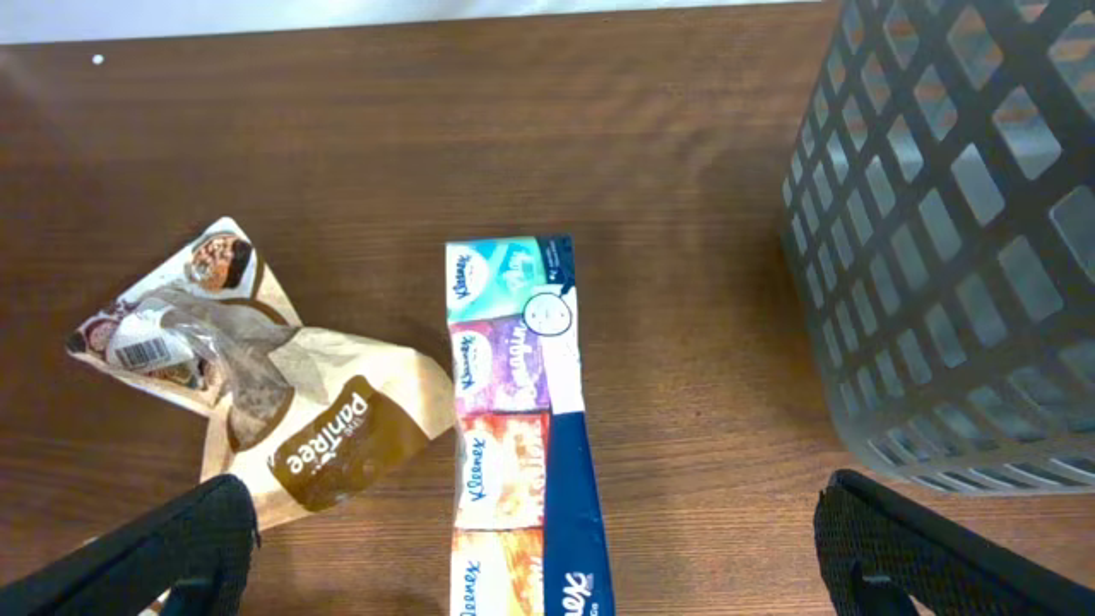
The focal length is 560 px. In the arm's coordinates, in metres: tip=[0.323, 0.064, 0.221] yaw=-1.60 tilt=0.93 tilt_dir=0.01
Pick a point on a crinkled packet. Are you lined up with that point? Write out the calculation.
Crinkled packet: pixel (325, 402)
Going straight down, the gripper lands at: (563, 560)
Gap right in the image ≈ -0.126 m
Gap up in the image ≈ 0.077 m
Image right, in the arm's axes = (cos(yaw), sin(yaw)) = (cos(-1.60), sin(-1.60)) = (-0.029, -1.000)
Image up, in the arm's axes = (-sin(yaw), cos(yaw)) = (1.000, -0.029)
Move = gap right · image right + gap up · image up = -0.126 · (-0.029, -1.000) + 0.077 · (1.000, -0.029) = (0.081, 0.124) m
Target = tip + move = (0.323, 0.064) + (0.081, 0.124) = (0.404, 0.188) m
Length of the move = √(0.081² + 0.124²) = 0.148 m
Lined up (within 0.02 m)? 0.148 ≥ 0.02, so no
